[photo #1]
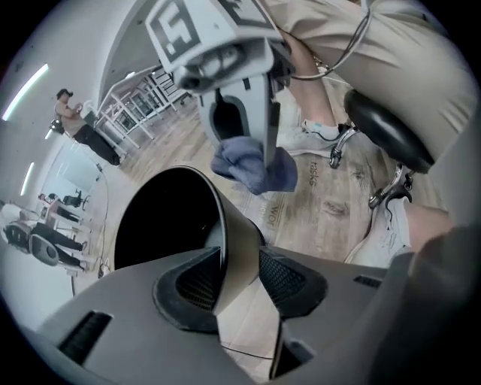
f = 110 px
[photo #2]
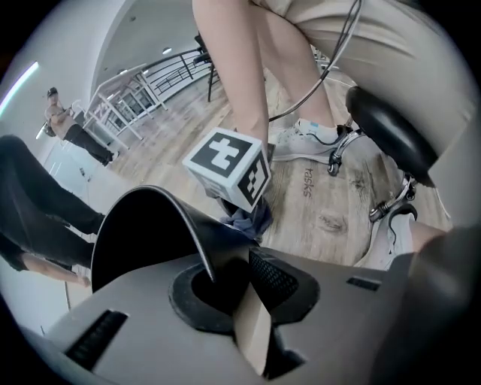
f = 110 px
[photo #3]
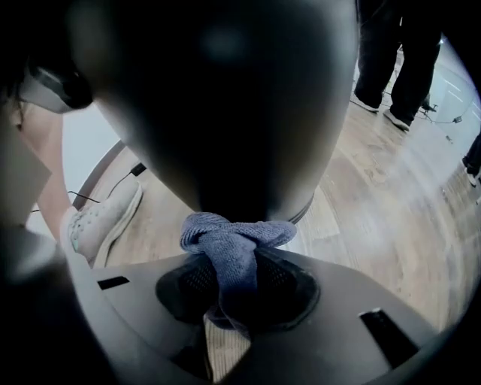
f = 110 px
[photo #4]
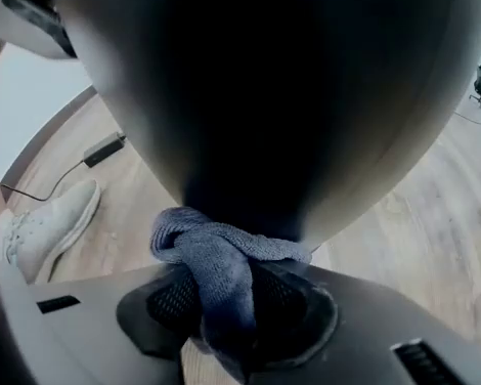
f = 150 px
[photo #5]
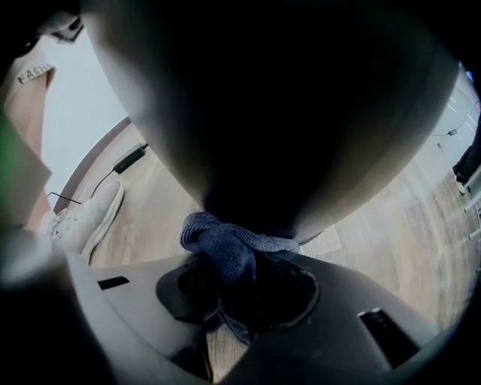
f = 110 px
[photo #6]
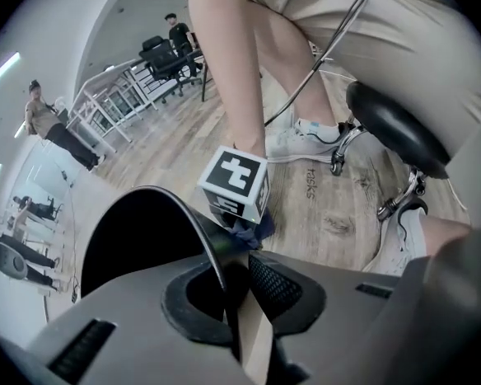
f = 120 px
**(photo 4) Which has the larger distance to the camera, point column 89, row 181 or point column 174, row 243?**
Point column 89, row 181.

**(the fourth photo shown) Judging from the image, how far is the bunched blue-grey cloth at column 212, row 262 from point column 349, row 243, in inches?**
7.8 in.

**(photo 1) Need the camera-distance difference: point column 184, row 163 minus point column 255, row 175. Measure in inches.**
19.8 in.

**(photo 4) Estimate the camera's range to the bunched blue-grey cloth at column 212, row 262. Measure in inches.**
3.0 in.

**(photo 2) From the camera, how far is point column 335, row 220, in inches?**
9.6 in.

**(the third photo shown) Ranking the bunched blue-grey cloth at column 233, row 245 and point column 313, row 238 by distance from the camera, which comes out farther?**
Point column 313, row 238.

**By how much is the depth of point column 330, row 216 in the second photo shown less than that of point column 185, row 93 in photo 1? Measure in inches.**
62.8 in.

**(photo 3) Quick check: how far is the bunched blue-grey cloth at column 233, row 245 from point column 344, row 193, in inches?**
7.4 in.

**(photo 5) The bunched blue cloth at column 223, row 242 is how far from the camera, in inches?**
3.1 in.

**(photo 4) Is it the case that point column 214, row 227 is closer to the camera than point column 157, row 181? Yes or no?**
Yes.

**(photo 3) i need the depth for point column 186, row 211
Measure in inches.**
7.6 in.

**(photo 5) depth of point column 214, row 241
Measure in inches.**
3.1 in.

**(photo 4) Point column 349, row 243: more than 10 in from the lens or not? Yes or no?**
No.

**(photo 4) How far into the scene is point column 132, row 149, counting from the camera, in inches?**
12.9 in.

